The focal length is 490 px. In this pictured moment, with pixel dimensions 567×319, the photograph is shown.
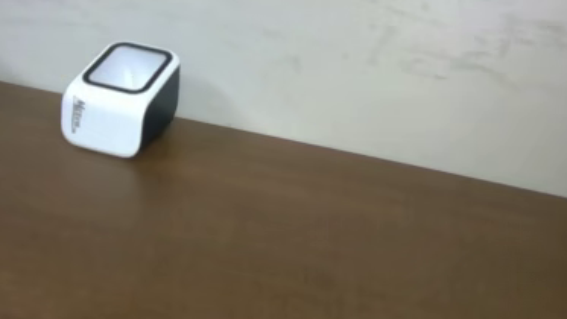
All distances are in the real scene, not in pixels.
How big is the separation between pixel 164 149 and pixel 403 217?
270 mm

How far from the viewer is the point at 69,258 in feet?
1.21

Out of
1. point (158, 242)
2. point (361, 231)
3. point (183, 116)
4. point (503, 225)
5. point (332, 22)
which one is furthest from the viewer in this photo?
point (183, 116)

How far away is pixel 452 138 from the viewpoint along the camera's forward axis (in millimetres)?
597

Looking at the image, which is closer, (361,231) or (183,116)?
(361,231)

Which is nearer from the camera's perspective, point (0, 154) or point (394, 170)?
point (0, 154)

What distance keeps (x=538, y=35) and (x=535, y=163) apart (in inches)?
5.99

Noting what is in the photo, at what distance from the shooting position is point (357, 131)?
61.5 centimetres

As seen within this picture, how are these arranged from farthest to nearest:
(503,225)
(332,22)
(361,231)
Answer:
(332,22)
(503,225)
(361,231)

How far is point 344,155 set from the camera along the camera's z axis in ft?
2.02

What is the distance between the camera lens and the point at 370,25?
0.56 m

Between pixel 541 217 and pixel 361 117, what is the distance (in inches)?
9.32

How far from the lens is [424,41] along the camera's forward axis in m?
0.56

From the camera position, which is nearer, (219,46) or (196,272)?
(196,272)

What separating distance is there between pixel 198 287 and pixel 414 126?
354 mm

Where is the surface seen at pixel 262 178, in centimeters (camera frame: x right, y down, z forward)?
(-2.2, 2.1, 52.9)

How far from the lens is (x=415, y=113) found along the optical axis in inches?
23.32

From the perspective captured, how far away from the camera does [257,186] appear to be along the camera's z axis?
0.51 m

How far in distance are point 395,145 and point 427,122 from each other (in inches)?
1.86

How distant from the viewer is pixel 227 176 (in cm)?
52.1

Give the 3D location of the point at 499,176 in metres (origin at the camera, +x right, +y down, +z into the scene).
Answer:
(0.269, 0.022, 0.604)

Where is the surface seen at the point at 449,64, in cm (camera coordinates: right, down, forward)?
(18.8, -10.7, 56.3)

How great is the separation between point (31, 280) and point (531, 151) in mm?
541
